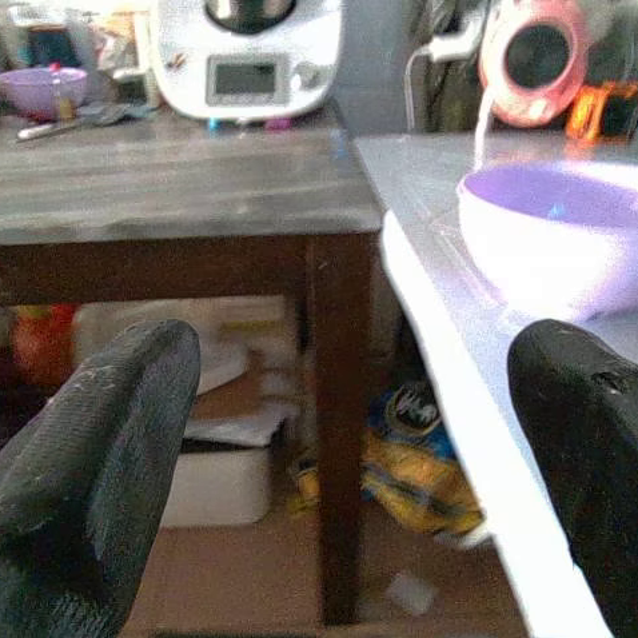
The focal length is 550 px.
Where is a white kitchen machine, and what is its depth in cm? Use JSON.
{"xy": [246, 60], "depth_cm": 80.0}
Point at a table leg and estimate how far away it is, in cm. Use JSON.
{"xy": [338, 259], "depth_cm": 51.8}
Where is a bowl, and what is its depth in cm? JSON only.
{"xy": [30, 87], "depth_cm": 85.2}
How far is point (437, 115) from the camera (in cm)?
99.9
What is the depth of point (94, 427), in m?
0.063
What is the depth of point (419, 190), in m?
0.537
